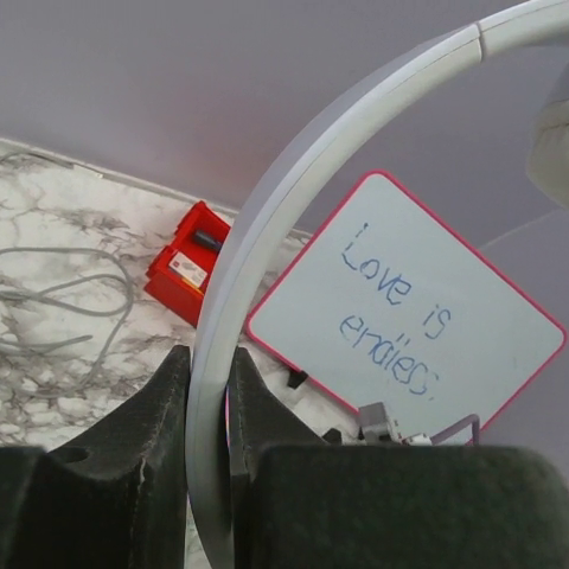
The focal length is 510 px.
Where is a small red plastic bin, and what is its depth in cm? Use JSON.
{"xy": [178, 289], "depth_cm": 68.2}
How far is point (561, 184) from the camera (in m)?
0.11
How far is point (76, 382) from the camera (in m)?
0.62
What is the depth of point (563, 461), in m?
0.83
